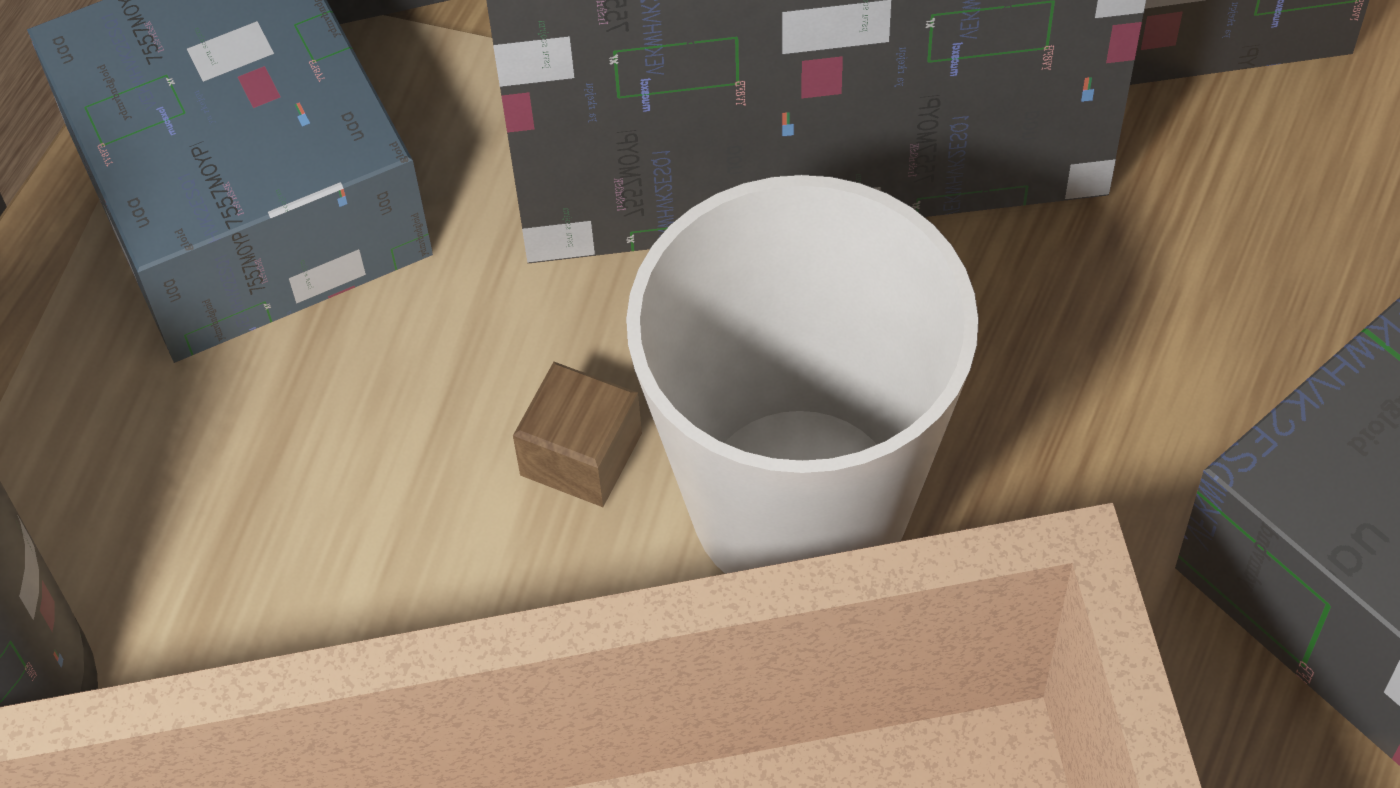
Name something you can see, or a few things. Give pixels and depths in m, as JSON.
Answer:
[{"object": "cube", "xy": [578, 434], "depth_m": 0.630}, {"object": "box", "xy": [233, 157], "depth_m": 0.649}]

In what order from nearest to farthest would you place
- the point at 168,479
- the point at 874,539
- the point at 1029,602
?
the point at 1029,602
the point at 874,539
the point at 168,479

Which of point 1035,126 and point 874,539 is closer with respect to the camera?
point 874,539

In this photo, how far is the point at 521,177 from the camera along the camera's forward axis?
2.131ft

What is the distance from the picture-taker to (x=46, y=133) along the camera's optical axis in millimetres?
1810

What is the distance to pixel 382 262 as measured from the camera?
0.678m

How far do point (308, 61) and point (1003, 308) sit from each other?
0.194m

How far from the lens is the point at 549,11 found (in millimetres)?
595

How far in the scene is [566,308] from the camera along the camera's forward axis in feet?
2.221

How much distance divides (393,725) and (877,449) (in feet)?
0.401

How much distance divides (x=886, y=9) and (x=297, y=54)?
16.0 centimetres

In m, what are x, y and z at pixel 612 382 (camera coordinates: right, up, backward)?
(-0.023, 0.003, -0.665)

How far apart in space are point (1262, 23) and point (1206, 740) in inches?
8.08

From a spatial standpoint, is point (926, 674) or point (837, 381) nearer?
point (926, 674)

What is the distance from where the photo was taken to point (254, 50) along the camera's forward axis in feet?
2.188

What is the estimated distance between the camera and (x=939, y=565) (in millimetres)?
554

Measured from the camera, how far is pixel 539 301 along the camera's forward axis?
2.225 feet

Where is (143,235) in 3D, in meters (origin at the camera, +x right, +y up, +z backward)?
(-0.139, 0.040, -0.638)
